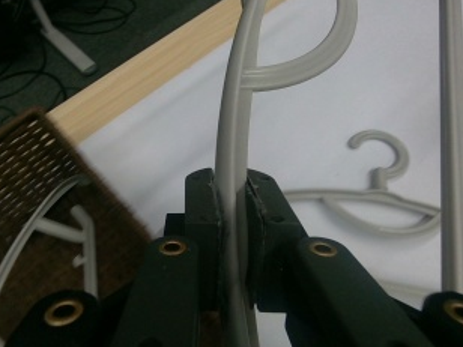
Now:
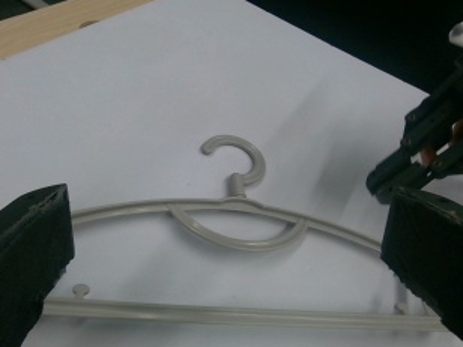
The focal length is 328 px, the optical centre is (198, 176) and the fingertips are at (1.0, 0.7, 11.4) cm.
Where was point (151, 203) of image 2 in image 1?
[305, 191]
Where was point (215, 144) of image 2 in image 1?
[362, 140]
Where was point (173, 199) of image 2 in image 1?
[324, 188]
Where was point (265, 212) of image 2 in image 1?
[404, 204]
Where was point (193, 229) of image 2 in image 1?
[339, 213]
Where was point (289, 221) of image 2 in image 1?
[427, 213]
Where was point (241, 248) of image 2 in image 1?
[378, 232]
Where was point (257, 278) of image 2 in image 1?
[391, 257]
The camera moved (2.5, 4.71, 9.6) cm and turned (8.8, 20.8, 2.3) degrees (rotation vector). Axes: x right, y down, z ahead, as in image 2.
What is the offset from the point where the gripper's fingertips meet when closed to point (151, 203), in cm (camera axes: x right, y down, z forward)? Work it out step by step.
Match in image 1: (305, 191)
Lens distortion: small
With the camera's turn undone = (305, 191) rotated by (-8.8, -20.8, -2.3) degrees = (184, 239)
Disparity in y = 239 - 203 = 36 px
Pixels from centre = 239 - 176 = 63 px
Depth = (focal length * move down - pixels from centre * move ahead) / disparity = (328 * 4.71 - 63 * 9.6) / 36 = (1544.88 - 604.8) / 36 = 940.08 / 36 = 26.1 cm
Right of the camera = (x - centre x) * depth / focal length = (151 - 198) * 26.1 / 328 = -3.7 cm
Down from the camera = (y - centre y) * depth / focal length = (203 - 176) * 26.1 / 328 = 2.1 cm
From the fingertips = (right, down, depth) - fingertips = (-3.7, 2.1, 26.1) - (1.0, 0.7, 11.4) = (-4.7, 1.4, 14.7) cm
Between the fingers? no
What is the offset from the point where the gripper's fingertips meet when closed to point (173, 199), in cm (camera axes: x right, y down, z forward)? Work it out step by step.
Match in image 1: (324, 188)
Lens distortion: small
With the camera's turn undone = (324, 188) rotated by (-8.8, -20.8, -2.3) degrees = (201, 235)
Disparity in y = 235 - 199 = 36 px
Pixels from centre = 235 - 176 = 59 px
Depth = (focal length * move down - pixels from centre * move ahead) / disparity = (328 * 4.71 - 59 * 9.6) / 36 = (1544.88 - 566.4) / 36 = 978.48 / 36 = 27.2 cm
Right of the camera = (x - centre x) * depth / focal length = (173 - 198) * 27.2 / 328 = -2.1 cm
Down from the camera = (y - centre y) * depth / focal length = (199 - 176) * 27.2 / 328 = 1.9 cm
From the fingertips = (right, down, depth) - fingertips = (-2.1, 1.9, 27.2) - (1.0, 0.7, 11.4) = (-3.1, 1.2, 15.8) cm
Between the fingers? no
